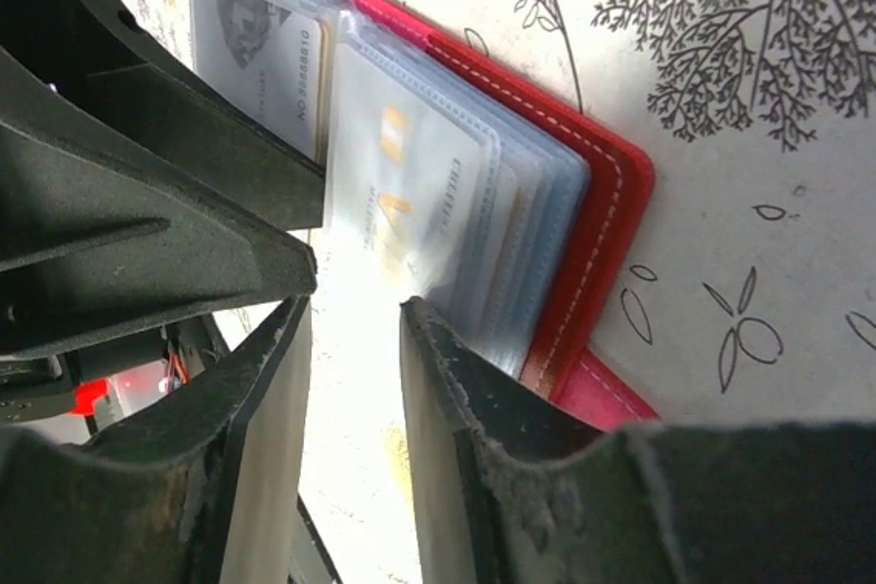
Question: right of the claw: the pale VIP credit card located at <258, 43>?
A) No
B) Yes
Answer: A)

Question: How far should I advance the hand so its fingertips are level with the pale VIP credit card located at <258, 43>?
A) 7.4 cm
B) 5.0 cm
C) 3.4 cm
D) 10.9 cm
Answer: A)

